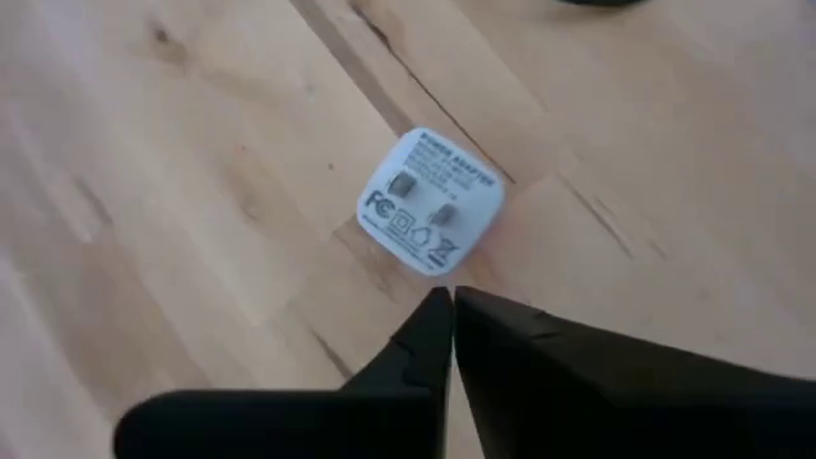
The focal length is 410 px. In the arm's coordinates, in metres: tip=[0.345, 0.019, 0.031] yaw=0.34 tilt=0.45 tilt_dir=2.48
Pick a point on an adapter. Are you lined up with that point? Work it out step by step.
Adapter: at (432, 217)
Where the gripper would land: (465, 287)
Offset right in the picture ~ -0.012 m
Offset up in the picture ~ 0.024 m
Picture right, in the arm's axes = (cos(yaw), sin(yaw)) = (cos(0.34), sin(0.34)) = (0.943, 0.333)
Picture up, in the arm's axes = (-sin(yaw), cos(yaw)) = (-0.333, 0.943)
Move = offset right * picture right + offset up * picture up = -0.012 * (0.943, 0.333) + 0.024 * (-0.333, 0.943) = (-0.019, 0.019) m
New position = tip + move = (0.345, 0.019) + (-0.019, 0.019) = (0.326, 0.038) m
Distance to move = sqrt((-0.019)**2 + 0.019**2) = 0.027 m
Lined up (within 0.02 m)? 0.027 >= 0.02, so no
